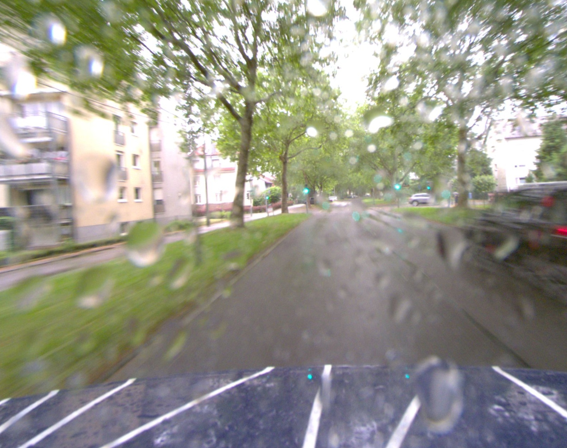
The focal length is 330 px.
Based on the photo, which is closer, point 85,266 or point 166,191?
point 85,266

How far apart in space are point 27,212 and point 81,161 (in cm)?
404

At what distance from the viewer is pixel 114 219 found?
25737 millimetres

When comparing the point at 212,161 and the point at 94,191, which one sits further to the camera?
the point at 212,161

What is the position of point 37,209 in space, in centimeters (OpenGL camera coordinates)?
(-1407, 96, -2104)

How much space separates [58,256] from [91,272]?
5.98 metres

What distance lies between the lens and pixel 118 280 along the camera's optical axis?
7767mm

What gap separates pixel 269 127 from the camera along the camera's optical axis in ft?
73.9

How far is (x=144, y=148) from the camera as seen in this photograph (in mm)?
29621

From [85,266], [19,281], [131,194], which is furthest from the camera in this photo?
[131,194]

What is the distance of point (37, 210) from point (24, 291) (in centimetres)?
1552

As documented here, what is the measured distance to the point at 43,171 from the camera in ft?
68.5

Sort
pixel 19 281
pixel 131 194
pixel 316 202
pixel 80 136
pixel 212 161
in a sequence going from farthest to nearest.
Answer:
1. pixel 316 202
2. pixel 212 161
3. pixel 131 194
4. pixel 80 136
5. pixel 19 281

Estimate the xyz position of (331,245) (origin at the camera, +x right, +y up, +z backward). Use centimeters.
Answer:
(166, -72, -1132)

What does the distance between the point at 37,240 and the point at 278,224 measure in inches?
617

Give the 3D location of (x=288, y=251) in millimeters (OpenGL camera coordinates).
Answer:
(182, -868, -10639)

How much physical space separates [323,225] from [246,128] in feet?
23.8

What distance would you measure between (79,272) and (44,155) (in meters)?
16.2

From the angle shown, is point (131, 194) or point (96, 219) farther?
point (131, 194)

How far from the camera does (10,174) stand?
69.6 ft

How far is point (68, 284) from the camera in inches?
321

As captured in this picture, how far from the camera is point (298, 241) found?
12.9 m

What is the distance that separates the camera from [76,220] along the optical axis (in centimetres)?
2247
